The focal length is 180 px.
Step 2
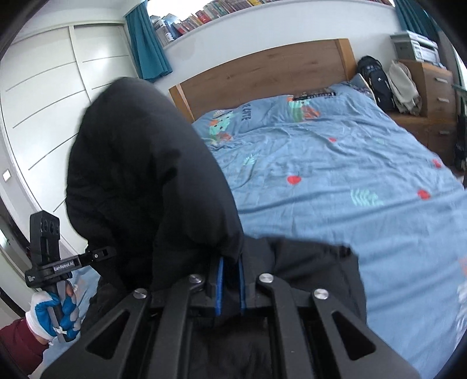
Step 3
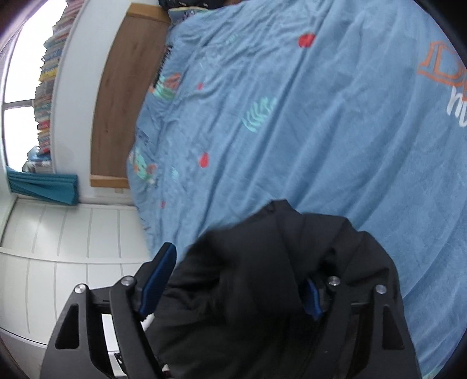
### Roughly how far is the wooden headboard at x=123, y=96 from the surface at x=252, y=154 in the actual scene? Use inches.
47.0 in

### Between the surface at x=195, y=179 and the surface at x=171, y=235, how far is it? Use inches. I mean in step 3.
10.7 in

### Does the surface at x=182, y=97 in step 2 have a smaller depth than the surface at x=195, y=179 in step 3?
nope

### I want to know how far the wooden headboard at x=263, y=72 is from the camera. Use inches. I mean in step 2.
42.4 in

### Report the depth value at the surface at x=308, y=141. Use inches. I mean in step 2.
24.5 in

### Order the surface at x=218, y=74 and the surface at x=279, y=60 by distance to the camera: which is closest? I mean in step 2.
the surface at x=279, y=60

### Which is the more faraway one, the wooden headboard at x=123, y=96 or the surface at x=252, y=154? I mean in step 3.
the wooden headboard at x=123, y=96

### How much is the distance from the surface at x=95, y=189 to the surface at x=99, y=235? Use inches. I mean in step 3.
18.2 in

